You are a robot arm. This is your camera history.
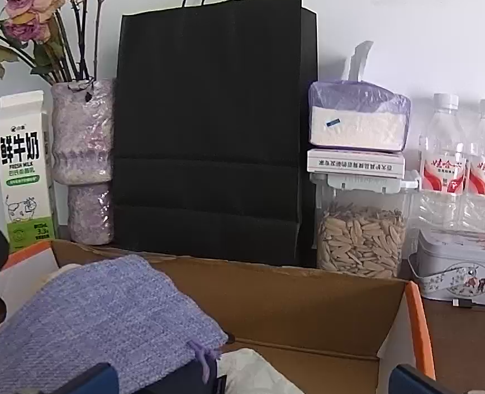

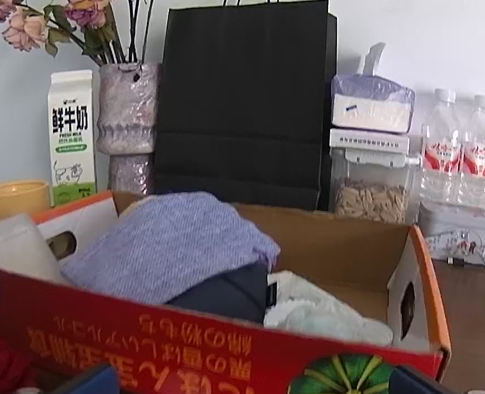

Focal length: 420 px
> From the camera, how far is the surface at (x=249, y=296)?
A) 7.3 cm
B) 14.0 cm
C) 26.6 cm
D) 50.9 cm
C
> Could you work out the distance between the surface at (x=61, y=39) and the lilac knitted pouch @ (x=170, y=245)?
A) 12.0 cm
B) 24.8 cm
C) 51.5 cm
C
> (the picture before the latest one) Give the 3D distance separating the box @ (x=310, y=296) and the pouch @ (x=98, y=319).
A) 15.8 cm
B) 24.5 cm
A
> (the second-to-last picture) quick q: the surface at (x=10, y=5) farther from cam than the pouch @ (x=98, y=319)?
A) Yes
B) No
A
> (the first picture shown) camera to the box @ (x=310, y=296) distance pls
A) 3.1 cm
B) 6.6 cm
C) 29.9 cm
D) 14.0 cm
C
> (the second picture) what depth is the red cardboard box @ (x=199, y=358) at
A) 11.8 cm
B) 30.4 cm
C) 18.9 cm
C
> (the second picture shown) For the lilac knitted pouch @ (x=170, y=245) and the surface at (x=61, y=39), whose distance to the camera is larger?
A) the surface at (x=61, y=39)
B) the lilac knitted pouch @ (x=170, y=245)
A
